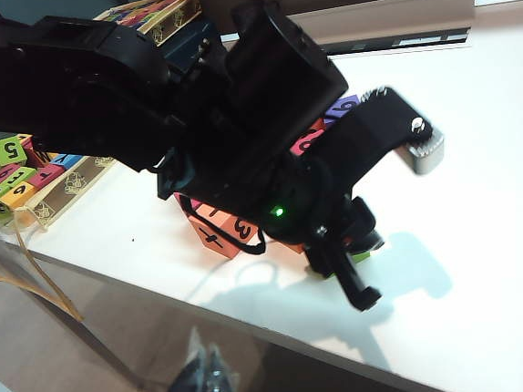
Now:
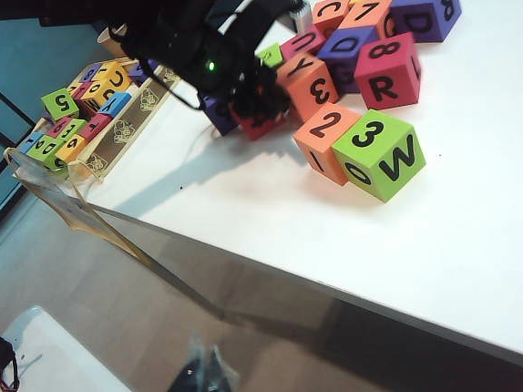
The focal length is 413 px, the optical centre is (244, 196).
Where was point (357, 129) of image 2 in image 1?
hidden
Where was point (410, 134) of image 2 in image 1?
hidden
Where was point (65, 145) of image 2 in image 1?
[11, 191]
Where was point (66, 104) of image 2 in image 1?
[14, 152]
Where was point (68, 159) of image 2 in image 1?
[15, 204]
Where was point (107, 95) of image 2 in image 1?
hidden
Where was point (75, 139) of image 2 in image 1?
[22, 186]
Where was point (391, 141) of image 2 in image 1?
hidden
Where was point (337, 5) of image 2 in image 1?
hidden
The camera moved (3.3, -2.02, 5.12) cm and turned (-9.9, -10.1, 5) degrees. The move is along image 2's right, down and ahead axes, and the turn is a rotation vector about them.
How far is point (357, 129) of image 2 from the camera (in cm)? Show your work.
Same point in image 1: hidden, so can't triangulate
Depth by eye ≈ 36.4 cm
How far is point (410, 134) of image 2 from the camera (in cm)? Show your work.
Same point in image 1: hidden, so can't triangulate
Depth by eye ≈ 33.9 cm
